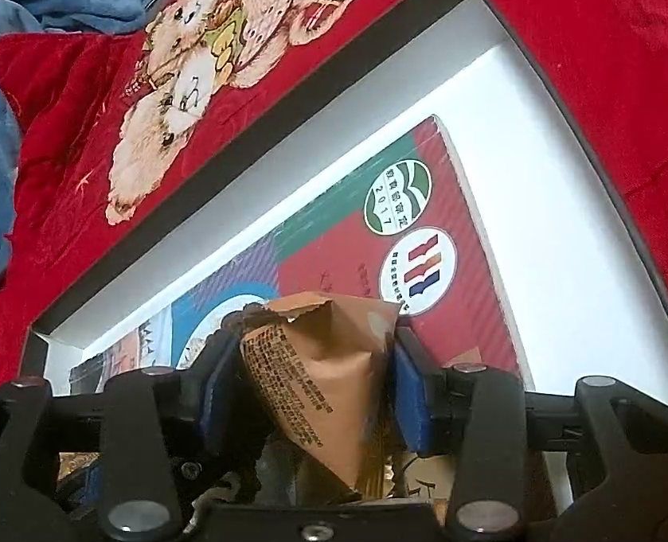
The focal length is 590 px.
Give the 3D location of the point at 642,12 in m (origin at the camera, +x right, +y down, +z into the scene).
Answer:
(0.100, -0.080, 0.159)

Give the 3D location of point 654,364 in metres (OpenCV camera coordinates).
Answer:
(0.076, 0.024, 0.125)

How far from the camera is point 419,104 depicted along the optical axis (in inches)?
8.58

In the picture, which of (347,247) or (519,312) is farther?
(347,247)

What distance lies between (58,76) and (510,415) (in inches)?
24.89

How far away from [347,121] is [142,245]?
124mm

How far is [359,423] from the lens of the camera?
0.125 meters

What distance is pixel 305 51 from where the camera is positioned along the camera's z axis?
0.325 m

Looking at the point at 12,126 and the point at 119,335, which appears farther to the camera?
the point at 12,126

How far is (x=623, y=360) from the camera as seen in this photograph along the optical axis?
0.131 m

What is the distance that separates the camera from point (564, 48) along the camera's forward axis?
0.587 feet

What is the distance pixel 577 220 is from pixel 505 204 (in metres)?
0.025

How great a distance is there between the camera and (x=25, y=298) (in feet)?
1.585

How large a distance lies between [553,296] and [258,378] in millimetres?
79

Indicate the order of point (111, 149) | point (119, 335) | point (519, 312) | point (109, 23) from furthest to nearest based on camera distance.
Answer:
point (109, 23) > point (111, 149) > point (119, 335) > point (519, 312)

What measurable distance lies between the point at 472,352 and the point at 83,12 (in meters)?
0.650

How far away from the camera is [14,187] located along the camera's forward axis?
0.600 metres

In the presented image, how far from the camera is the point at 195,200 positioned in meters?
0.265

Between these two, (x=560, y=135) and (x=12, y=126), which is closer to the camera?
(x=560, y=135)

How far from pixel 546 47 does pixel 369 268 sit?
0.099 metres

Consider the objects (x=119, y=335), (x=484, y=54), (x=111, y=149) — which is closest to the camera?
(x=484, y=54)

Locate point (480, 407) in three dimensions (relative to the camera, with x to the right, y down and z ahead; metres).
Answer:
(0.022, 0.021, 0.086)

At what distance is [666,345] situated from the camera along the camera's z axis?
0.125 metres
